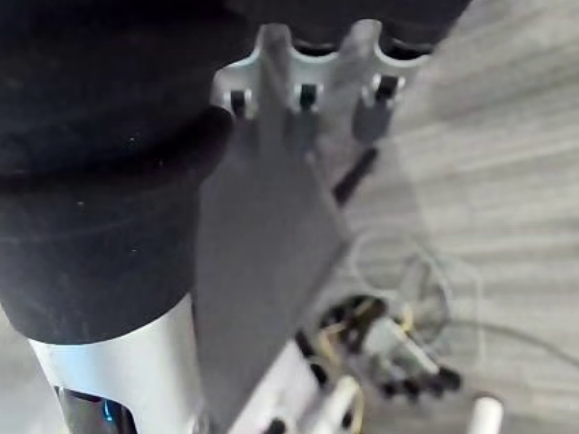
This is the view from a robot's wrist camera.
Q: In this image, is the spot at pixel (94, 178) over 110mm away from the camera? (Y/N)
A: N
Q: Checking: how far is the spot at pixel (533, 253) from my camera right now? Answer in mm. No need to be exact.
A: 723
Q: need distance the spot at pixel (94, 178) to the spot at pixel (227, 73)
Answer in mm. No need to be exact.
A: 98
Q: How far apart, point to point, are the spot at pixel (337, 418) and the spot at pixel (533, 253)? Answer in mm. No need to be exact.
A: 691
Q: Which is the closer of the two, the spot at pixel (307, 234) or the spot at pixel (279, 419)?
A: spot at pixel (307, 234)
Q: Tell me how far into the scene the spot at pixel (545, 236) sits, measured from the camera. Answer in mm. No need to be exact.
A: 696
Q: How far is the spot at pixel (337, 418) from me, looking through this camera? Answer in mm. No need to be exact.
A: 1128
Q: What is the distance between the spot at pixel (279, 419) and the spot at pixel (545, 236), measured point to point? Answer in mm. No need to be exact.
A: 776
